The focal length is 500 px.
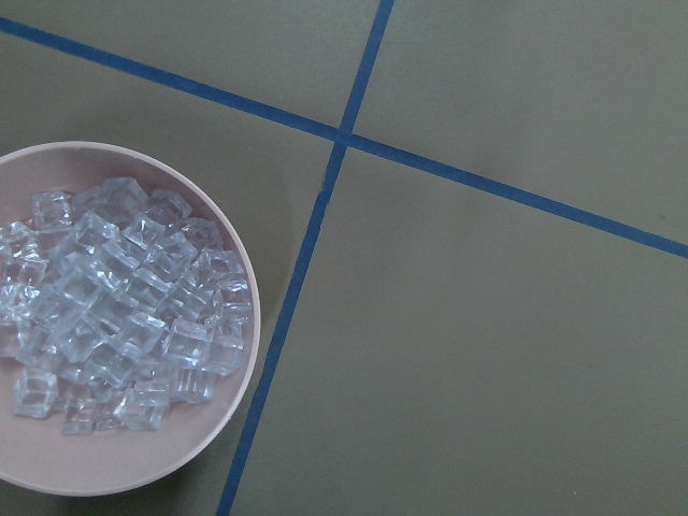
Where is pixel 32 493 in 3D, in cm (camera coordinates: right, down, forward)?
(-23.7, 18.0, 37.5)

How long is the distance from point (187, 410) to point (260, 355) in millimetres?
69

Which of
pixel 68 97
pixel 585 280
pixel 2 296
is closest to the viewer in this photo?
pixel 2 296

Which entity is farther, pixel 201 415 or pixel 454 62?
pixel 454 62

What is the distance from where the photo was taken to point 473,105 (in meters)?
0.385

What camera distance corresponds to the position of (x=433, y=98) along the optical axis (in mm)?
383

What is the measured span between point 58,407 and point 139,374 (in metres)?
0.060

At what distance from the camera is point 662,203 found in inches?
15.62

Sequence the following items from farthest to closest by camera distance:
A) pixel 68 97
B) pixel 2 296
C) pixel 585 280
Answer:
pixel 585 280, pixel 68 97, pixel 2 296

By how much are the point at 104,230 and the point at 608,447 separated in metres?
0.416

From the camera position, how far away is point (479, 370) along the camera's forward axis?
394mm

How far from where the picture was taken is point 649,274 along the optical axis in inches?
15.70

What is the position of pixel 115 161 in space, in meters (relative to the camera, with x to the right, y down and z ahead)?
(-0.137, -0.057, 0.297)

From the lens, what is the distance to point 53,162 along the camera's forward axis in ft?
0.959

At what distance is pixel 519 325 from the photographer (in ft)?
1.295

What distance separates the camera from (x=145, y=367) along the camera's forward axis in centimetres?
32.6

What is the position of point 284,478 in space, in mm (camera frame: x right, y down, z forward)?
(-48, 174, 389)

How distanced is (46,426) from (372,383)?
0.745ft

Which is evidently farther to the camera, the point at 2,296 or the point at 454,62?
the point at 454,62

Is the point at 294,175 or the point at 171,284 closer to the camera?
the point at 171,284

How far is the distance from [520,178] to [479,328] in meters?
0.122

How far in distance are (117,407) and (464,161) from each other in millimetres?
306

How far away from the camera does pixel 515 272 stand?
0.393 m
